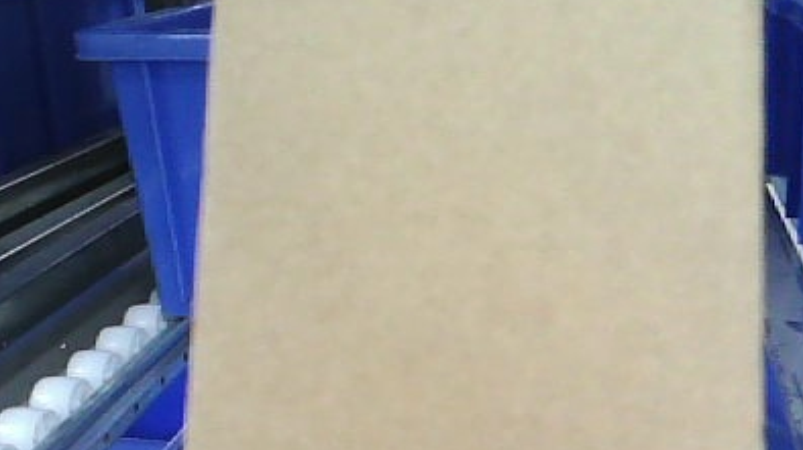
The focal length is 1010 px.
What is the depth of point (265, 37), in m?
0.09
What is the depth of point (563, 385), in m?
0.08
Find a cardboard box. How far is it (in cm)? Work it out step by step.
Position in the image: (469, 377)
Opposite edges: (190, 397), (761, 397)
Size in pixels = 761 - 190 = 571 px
Real size: about 4.8 cm
Depth = focal length * real size / size in pixels = 1010 * 4.8 / 571 = 8.5 cm
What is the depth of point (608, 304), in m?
0.09
